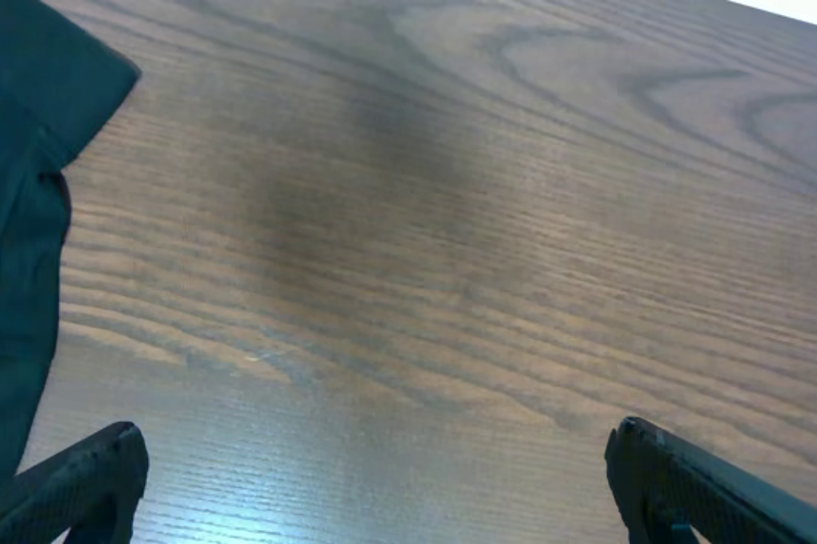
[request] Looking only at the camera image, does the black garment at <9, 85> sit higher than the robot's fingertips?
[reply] Yes.
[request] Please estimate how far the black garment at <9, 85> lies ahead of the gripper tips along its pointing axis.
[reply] 240 millimeters from the fingertips.
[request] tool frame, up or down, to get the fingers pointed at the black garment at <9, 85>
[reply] The gripper should go up.
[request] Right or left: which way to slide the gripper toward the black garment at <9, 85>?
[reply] The black garment at <9, 85>? left.
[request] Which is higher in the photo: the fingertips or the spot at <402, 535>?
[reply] In the photo, the fingertips appear higher than the spot at <402, 535>.
